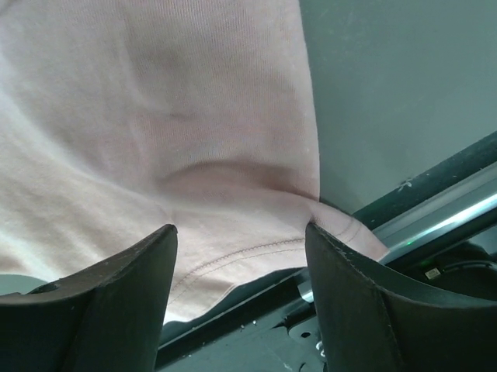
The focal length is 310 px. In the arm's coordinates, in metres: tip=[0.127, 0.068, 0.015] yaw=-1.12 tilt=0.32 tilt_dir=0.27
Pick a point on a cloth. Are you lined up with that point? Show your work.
Cloth: pixel (152, 114)
Going straight down, the gripper lands at: (240, 224)
Error right in the picture ~ -0.035 m
Error up in the picture ~ 0.057 m
Picture right, in the arm's axes = (cos(yaw), sin(yaw)) = (cos(-1.12), sin(-1.12)) = (0.436, -0.900)
Picture up, in the arm's axes = (-sin(yaw), cos(yaw)) = (0.900, 0.436)
Move = error right * picture right + error up * picture up = -0.035 * (0.436, -0.900) + 0.057 * (0.900, 0.436) = (0.036, 0.056) m
Goal = tip + move = (0.127, 0.068) + (0.036, 0.056) = (0.163, 0.124) m
Distance to move = sqrt(0.036**2 + 0.056**2) = 0.067 m
Lined up (within 0.02 m)? 0.067 >= 0.02, so no
